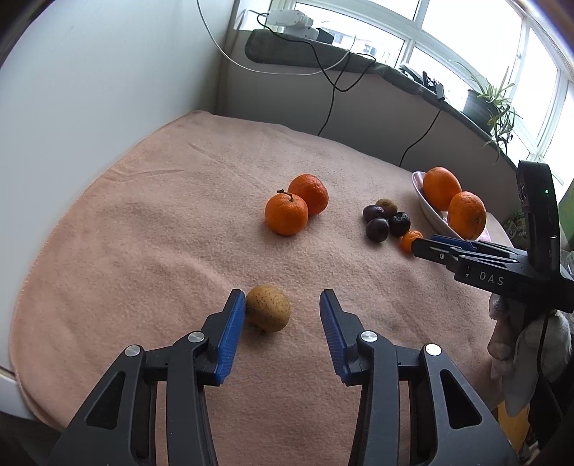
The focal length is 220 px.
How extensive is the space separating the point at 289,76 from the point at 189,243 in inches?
17.71

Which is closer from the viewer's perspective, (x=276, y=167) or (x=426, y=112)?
(x=276, y=167)

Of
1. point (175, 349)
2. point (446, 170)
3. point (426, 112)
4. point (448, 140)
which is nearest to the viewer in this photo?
point (175, 349)

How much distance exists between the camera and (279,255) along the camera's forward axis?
0.172 metres

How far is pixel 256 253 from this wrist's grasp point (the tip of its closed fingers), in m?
0.049

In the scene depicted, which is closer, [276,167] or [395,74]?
[276,167]

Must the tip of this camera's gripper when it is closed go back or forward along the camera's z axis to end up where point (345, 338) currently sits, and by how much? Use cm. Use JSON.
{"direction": "back", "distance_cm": 5.4}

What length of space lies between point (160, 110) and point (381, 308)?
1.213ft

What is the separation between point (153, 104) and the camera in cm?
22.5

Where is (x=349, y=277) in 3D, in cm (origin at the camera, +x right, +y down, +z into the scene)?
(5.4, 3.2, 17.2)

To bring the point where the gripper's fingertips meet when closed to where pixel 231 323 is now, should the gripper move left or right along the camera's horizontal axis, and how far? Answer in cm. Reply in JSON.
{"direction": "left", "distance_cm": 2.1}

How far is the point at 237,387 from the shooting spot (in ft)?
0.331

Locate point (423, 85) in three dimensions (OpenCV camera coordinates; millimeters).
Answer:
(434, -472, 451)

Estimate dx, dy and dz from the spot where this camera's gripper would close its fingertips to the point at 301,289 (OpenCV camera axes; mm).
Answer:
(13, 2, 26)

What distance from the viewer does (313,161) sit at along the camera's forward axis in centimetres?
29.8

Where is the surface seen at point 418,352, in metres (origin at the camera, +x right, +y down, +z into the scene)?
(0.053, 0.045, 0.066)

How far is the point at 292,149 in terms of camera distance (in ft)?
1.007

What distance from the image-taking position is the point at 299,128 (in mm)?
485

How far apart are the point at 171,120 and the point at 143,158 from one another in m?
0.126

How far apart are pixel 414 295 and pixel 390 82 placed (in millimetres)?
479

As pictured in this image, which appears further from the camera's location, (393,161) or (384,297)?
(393,161)

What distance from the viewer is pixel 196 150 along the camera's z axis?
254mm

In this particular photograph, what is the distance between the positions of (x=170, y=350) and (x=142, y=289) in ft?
0.256

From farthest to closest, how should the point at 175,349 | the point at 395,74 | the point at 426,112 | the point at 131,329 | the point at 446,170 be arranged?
the point at 426,112
the point at 395,74
the point at 446,170
the point at 131,329
the point at 175,349

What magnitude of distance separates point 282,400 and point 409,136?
601mm

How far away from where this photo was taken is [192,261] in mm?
149

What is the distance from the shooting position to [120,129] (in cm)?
18.1
